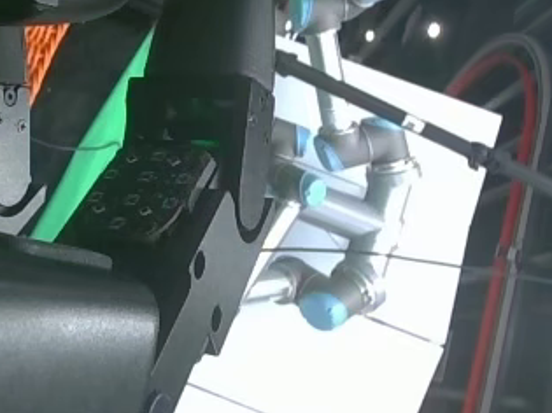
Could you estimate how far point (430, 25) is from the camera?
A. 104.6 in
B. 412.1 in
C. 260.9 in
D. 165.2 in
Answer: C.
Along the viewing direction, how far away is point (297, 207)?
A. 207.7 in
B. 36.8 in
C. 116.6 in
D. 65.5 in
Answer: D.
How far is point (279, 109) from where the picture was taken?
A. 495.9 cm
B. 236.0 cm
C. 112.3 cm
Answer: B.
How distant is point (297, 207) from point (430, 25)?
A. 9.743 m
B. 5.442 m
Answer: B.
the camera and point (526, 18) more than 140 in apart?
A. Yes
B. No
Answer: A.
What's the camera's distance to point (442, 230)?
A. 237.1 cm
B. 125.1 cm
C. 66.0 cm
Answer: A.
